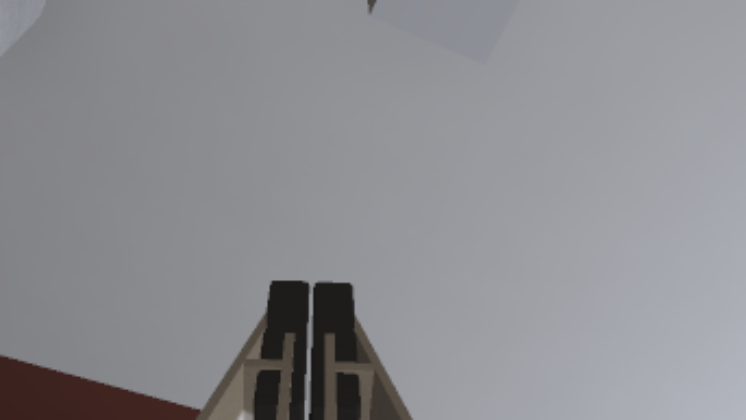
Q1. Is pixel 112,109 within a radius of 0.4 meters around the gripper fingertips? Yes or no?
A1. Yes.

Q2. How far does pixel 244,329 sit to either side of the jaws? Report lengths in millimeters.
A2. Left 40 millimeters.

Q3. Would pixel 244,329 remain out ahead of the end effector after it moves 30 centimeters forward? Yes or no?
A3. No.

